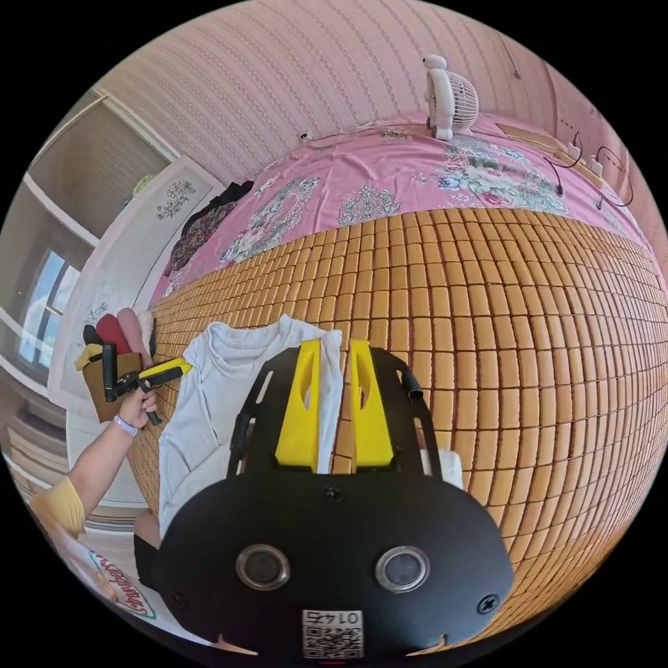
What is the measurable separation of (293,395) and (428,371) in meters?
0.143

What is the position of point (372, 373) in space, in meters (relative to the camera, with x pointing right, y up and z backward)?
(0.019, -0.015, -0.089)

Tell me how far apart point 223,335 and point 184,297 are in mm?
393

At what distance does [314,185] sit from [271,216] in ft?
0.484

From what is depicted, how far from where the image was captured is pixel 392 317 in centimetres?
20.7

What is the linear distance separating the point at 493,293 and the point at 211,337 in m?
0.428

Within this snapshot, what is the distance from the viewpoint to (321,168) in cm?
47.6

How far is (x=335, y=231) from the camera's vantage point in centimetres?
30.5

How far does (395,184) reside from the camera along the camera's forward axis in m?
0.298

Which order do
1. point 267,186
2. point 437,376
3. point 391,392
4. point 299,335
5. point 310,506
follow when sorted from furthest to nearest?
point 267,186 → point 299,335 → point 437,376 → point 391,392 → point 310,506

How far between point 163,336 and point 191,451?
18.35 inches

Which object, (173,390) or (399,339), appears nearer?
(399,339)

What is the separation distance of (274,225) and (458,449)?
54.2 centimetres

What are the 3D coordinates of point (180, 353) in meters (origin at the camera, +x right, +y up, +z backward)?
(-0.380, -0.030, -0.403)

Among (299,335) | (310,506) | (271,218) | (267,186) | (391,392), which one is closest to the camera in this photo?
(310,506)

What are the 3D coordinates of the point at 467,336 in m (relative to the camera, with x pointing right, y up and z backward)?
(0.135, 0.005, -0.165)

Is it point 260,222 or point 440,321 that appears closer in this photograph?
point 440,321

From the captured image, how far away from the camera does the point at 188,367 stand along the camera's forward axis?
1.073ft

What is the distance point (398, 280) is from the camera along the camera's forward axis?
220 millimetres

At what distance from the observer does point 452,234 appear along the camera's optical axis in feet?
0.693

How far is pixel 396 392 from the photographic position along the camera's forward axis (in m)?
0.080

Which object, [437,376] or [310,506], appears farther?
[437,376]

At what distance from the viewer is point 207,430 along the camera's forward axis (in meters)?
0.266
